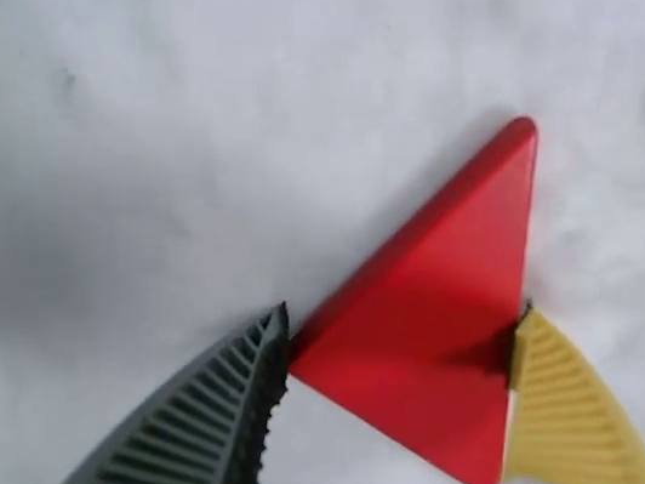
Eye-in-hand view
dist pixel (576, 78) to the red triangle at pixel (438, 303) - 4.8 cm.
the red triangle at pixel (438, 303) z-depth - 11.0 cm.
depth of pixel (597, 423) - 8.9 cm.
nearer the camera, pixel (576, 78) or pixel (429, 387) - Pixel (576, 78).
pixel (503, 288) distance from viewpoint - 10.8 cm.
